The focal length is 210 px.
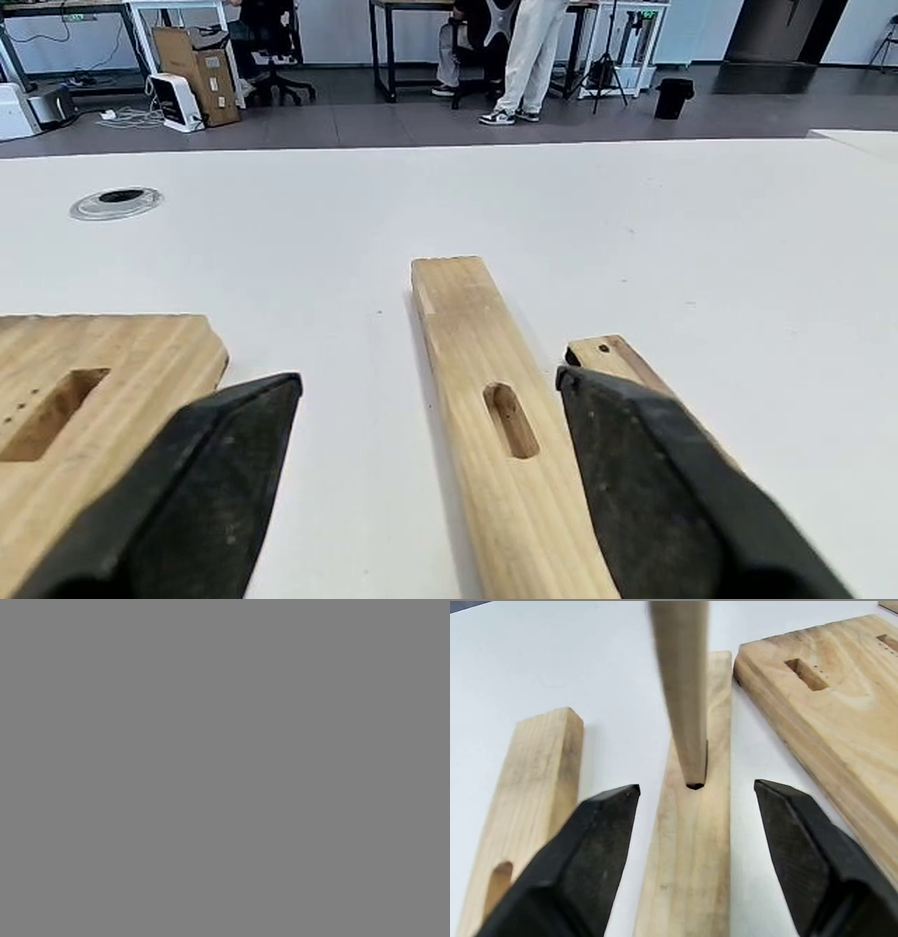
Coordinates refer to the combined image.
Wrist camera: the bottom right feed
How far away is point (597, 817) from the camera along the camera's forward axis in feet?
0.205

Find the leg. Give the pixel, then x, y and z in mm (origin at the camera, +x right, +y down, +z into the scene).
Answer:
(691, 866), at (4, 41, 99)

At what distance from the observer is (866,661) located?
157 mm

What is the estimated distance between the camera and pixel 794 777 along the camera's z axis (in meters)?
0.143

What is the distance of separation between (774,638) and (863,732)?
0.106 m

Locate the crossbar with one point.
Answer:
[681,686]

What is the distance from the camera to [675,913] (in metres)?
0.091

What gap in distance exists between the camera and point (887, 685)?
0.470ft

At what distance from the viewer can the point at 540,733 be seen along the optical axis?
5.88 inches

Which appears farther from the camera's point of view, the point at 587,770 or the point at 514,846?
the point at 587,770

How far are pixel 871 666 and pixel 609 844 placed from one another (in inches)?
8.30

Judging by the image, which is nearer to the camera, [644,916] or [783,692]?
[644,916]

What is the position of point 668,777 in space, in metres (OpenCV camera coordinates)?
(-0.009, -0.001, 0.123)

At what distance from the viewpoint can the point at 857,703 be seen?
5.30 inches

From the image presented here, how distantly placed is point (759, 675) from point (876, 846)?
0.130m

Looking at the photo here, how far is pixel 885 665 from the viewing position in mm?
154

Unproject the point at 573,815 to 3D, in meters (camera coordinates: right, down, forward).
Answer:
(-0.033, 0.011, 0.064)

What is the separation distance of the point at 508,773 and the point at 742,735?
0.162 m

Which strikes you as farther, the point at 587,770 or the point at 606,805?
the point at 587,770
